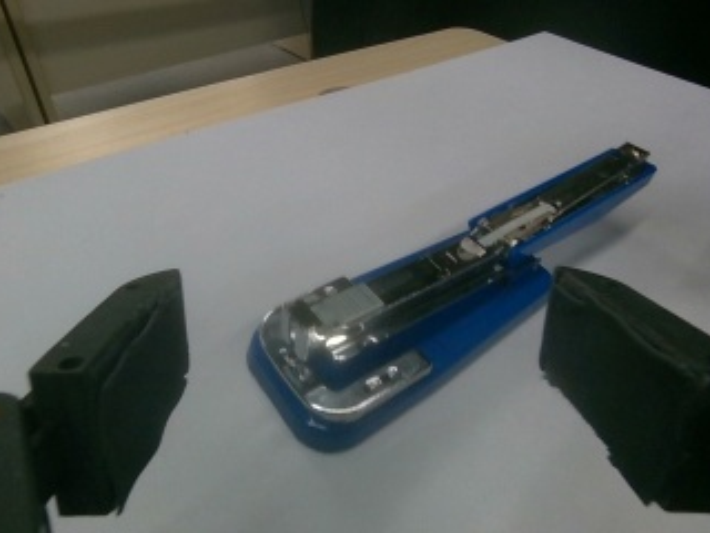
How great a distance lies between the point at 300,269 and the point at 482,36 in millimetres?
446

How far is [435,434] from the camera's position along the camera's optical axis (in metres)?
0.17

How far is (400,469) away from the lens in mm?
160

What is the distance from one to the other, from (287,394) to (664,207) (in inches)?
9.81

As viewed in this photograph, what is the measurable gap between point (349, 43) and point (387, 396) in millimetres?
1262

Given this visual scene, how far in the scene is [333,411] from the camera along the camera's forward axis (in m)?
0.16

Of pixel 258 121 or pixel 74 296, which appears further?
pixel 258 121

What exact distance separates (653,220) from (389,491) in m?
0.22

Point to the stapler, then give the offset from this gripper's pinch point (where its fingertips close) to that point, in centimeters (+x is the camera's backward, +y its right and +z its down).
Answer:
(447, 292), offset (-7.4, 3.4, 0.2)

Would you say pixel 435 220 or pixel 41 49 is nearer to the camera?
pixel 435 220

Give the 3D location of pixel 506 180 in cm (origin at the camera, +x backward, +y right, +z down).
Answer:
(-29.5, 9.0, -5.1)

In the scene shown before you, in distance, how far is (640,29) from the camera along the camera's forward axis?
27.83 inches

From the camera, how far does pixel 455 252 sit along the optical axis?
19.5cm

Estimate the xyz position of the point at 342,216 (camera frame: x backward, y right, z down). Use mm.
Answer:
(-254, -7, -26)

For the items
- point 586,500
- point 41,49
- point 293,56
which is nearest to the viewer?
point 586,500

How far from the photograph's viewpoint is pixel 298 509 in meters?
0.15

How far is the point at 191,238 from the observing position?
229 mm

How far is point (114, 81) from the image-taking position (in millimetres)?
1294
